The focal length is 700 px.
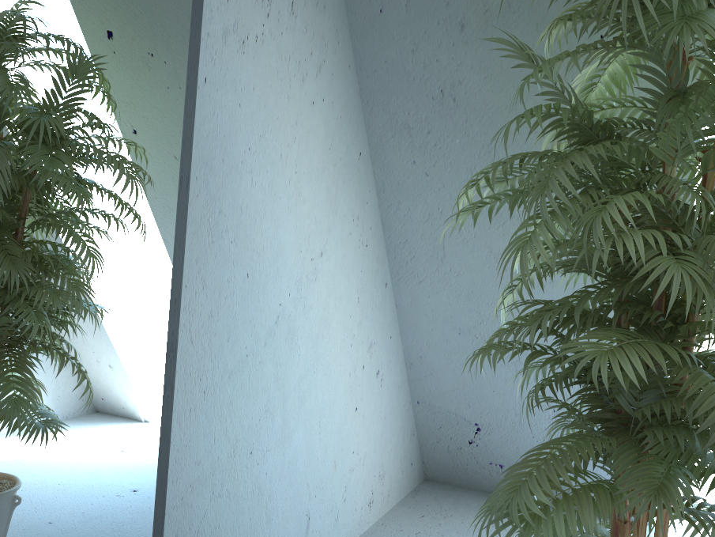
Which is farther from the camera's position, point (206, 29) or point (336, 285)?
point (336, 285)

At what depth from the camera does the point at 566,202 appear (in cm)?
138

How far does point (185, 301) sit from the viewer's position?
167 centimetres

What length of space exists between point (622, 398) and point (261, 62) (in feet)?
4.07

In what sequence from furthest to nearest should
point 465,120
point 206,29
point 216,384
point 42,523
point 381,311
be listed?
point 381,311 → point 465,120 → point 216,384 → point 206,29 → point 42,523

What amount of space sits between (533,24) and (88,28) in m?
1.36

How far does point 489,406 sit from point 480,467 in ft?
1.51

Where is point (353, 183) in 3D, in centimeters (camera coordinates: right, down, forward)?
(-1, -30, 253)

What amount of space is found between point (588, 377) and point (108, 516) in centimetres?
110

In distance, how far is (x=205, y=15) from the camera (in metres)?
1.65

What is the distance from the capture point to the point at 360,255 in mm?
2650

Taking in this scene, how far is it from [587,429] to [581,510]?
0.34m

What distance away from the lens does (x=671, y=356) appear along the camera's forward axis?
50.1 inches

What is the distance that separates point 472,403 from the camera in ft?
10.7

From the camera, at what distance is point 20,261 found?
124cm

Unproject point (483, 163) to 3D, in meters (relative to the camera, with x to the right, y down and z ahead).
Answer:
(0.45, -0.37, 2.50)

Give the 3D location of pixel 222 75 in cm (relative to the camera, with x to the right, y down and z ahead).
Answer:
(-33, -47, 173)

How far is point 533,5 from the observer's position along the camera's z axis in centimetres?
213

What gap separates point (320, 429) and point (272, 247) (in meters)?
0.76

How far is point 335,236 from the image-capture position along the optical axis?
242cm

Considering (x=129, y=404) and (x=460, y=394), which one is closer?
(x=129, y=404)

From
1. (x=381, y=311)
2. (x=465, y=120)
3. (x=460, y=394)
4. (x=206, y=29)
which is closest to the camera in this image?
(x=206, y=29)

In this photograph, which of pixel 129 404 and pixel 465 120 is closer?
pixel 129 404
